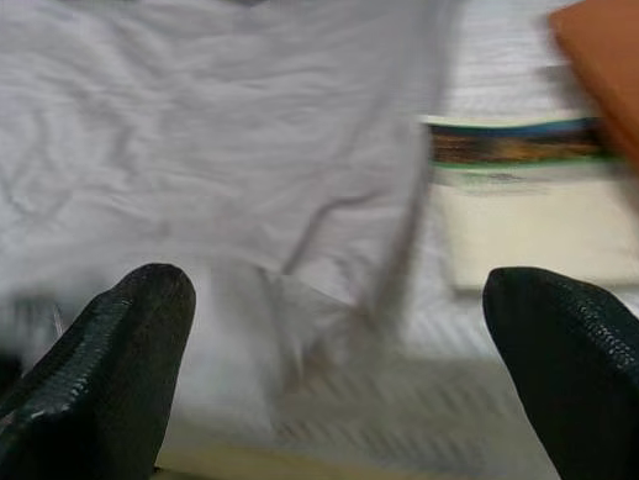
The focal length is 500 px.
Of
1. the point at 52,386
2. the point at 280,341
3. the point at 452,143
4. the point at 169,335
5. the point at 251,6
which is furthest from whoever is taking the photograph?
the point at 251,6

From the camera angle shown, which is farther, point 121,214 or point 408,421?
point 121,214

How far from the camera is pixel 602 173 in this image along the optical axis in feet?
1.604

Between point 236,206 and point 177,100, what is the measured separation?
35.4 cm

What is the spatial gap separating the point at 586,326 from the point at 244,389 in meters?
0.411

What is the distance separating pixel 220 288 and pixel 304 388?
11.5 cm

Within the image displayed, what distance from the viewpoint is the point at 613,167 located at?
0.494 metres

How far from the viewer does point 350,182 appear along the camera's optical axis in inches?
20.68

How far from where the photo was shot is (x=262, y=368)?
0.431 meters

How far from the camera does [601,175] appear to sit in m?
0.486

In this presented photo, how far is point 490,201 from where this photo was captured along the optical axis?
18.88 inches

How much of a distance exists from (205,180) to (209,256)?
0.101 m

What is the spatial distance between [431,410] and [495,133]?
324mm

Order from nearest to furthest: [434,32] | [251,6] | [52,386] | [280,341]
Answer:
[52,386], [280,341], [434,32], [251,6]

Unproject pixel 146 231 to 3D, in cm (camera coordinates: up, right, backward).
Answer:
(0.8, -16.3, -46.7)

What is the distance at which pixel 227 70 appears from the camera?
0.827 m

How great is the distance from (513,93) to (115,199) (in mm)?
505

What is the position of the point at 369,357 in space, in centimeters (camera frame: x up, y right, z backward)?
(-9.4, 4.0, -39.8)

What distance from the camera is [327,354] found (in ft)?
1.338

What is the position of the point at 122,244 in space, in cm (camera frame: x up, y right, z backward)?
(-0.5, -17.9, -45.1)

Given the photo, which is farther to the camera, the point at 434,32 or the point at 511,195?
the point at 434,32

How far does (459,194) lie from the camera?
1.617ft

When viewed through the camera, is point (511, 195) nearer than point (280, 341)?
No
